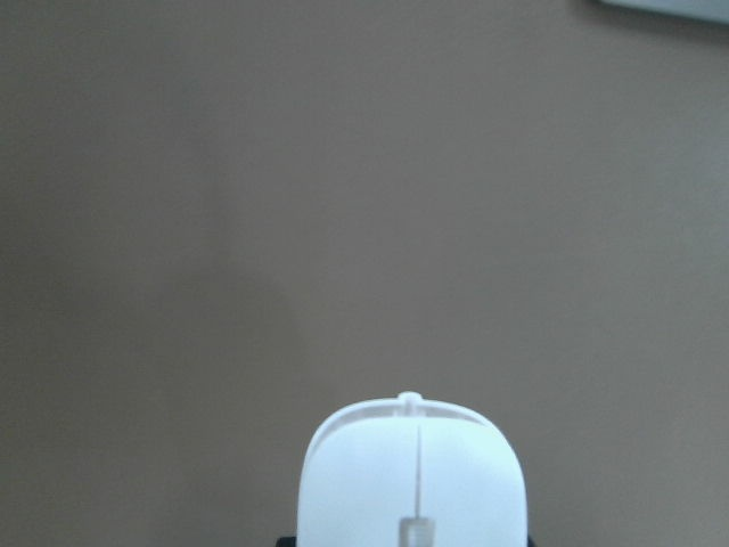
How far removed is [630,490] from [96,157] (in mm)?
272

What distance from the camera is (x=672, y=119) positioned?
242 millimetres

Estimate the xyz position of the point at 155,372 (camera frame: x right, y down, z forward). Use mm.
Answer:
(-78, 36, 199)

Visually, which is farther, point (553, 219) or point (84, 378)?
point (553, 219)

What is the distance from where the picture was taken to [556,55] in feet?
0.746

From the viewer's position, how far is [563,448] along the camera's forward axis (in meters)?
0.241

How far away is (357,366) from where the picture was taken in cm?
21.6

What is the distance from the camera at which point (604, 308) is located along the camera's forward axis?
0.241m

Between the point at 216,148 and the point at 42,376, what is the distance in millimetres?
104

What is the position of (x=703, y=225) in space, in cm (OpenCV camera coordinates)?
(16.1, -2.4, 25.1)

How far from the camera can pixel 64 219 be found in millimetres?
189

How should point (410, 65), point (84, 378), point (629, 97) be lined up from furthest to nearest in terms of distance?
point (629, 97), point (410, 65), point (84, 378)

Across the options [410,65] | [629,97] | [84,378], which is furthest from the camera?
[629,97]

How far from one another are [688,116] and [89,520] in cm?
30.5

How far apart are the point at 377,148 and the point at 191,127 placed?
0.234 feet

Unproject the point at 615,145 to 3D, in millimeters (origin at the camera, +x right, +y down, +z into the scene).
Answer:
(113, -58, 237)

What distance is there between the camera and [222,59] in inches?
7.77

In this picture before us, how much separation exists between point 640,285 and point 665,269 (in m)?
0.015

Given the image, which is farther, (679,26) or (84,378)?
(679,26)

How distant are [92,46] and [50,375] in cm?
11.9

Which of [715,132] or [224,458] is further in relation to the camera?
[715,132]

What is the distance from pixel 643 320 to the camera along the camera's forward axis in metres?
0.246

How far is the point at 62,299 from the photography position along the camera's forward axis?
190mm
